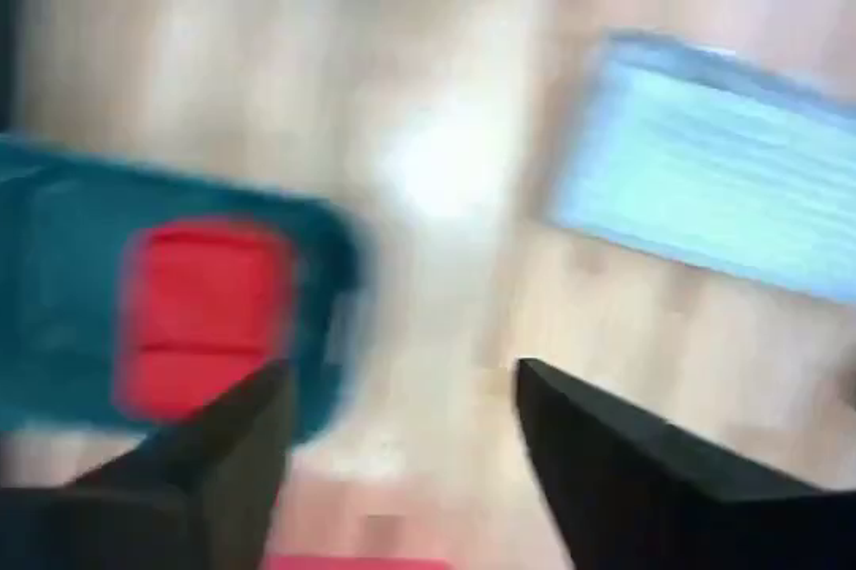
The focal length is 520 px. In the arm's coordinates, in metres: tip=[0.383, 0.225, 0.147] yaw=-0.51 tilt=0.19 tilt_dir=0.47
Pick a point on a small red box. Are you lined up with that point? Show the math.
Small red box: at (208, 287)
Where the gripper would land: (358, 289)
Error right in the image ~ -0.053 m
Error up in the image ~ 0.009 m
Image right, in the arm's axes = (cos(yaw), sin(yaw)) = (cos(-0.51), sin(-0.51)) = (0.873, -0.488)
Image up, in the arm's axes = (-sin(yaw), cos(yaw)) = (0.488, 0.873)
Move = error right * image right + error up * image up = -0.053 * (0.873, -0.488) + 0.009 * (0.488, 0.873) = (-0.042, 0.034) m
Target = tip + move = (0.383, 0.225) + (-0.042, 0.034) = (0.341, 0.259) m
Length of the move = sqrt((-0.042)**2 + 0.034**2) = 0.054 m
Lined up (within 0.02 m)? 0.054 >= 0.02, so no
